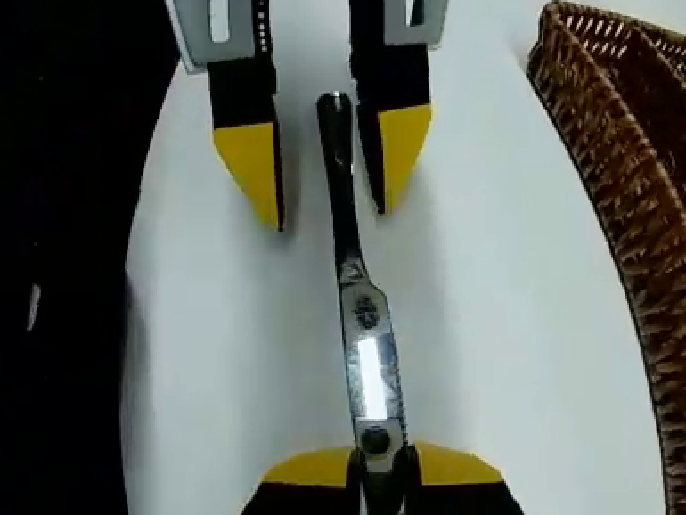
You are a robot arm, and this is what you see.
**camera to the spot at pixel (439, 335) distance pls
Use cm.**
From where the picture was taken, the spot at pixel (439, 335) is about 14.9cm away.

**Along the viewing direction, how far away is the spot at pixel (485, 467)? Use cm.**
The picture puts the spot at pixel (485, 467) at a depth of 8.3cm.

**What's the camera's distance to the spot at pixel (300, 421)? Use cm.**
In camera coordinates, the spot at pixel (300, 421) has a depth of 14.0cm.

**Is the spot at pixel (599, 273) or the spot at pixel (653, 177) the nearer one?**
Between the spot at pixel (599, 273) and the spot at pixel (653, 177), the one that comes first in depth is the spot at pixel (653, 177).

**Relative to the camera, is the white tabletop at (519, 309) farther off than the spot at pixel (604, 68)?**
No

